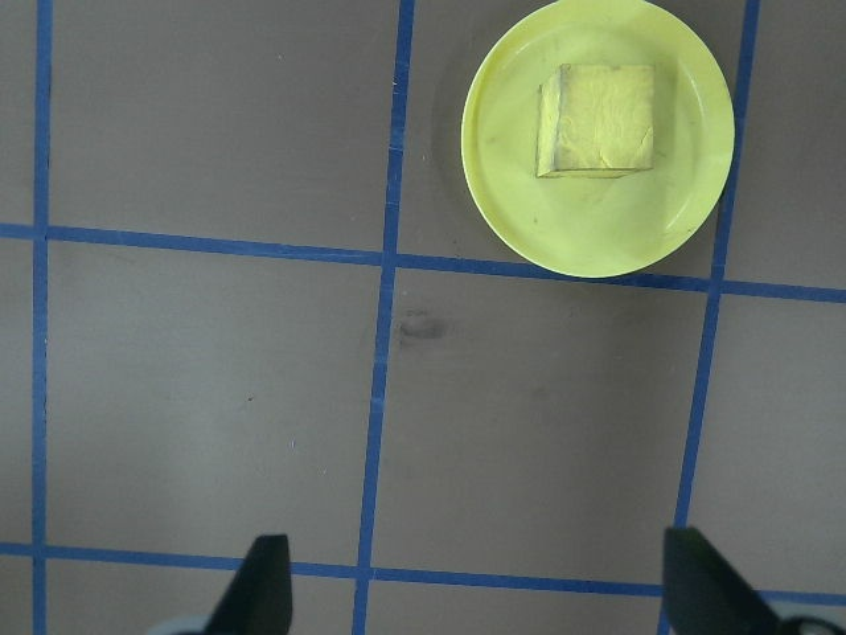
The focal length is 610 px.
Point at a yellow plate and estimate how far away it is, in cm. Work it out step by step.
Location: (588, 228)
Edge pixels: (461, 138), (732, 138)
Size in the image = 732 - 461 = 271 px
True size ≈ 18.2 cm
Distance = focal length * true size / size in the image = 610 * 18.2 / 271 = 41.0 cm
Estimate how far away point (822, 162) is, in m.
0.431
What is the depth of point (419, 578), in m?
0.466
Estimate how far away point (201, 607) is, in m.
0.465
